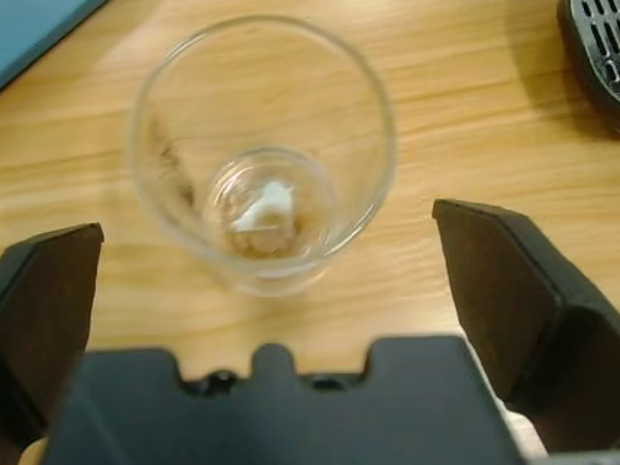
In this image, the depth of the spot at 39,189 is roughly 8 in.
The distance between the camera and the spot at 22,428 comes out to 3 in.
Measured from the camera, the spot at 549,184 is 8 in away.
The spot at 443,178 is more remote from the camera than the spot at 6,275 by 5 in.
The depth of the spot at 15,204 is 7 in.
